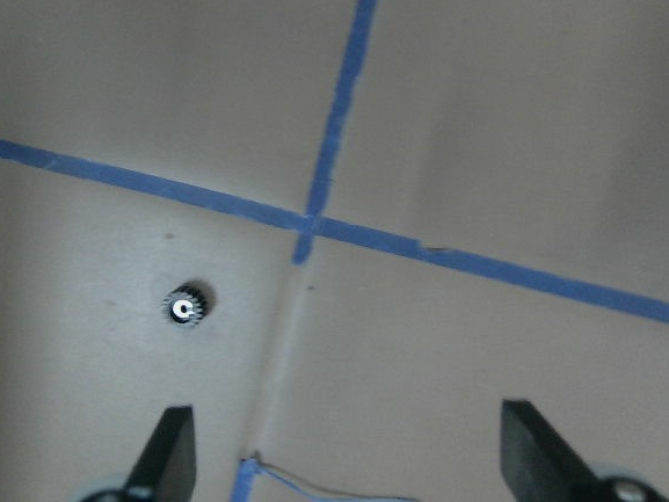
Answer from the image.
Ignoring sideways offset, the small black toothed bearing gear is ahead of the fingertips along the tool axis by 12.7 centimetres.
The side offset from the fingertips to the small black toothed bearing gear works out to 7.6 centimetres left.
